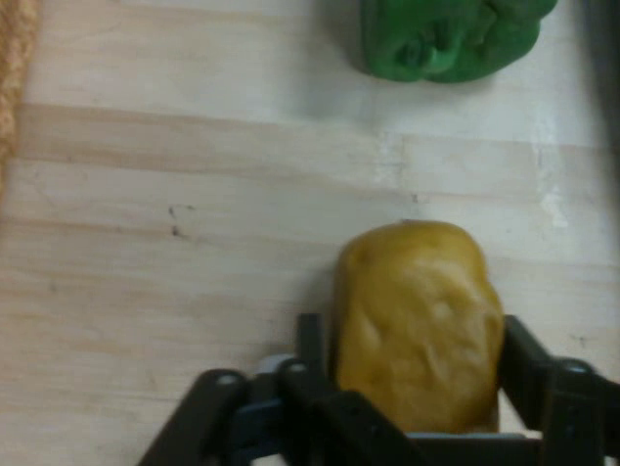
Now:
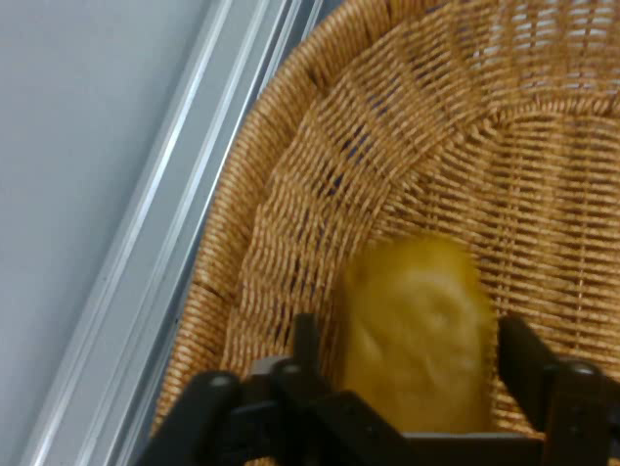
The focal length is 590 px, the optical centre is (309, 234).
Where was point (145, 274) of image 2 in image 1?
out of view
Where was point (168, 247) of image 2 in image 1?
out of view
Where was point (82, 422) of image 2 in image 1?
out of view
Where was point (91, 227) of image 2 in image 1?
out of view
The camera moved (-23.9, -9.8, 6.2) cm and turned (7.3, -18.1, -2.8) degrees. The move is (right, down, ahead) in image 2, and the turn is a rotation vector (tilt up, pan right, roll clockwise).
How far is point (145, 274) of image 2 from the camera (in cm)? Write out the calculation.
Same point in image 1: out of view, so can't triangulate
Estimated depth ≈ 29.9 cm
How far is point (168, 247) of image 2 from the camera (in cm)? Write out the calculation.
Same point in image 1: out of view, so can't triangulate
Estimated depth ≈ 30.0 cm
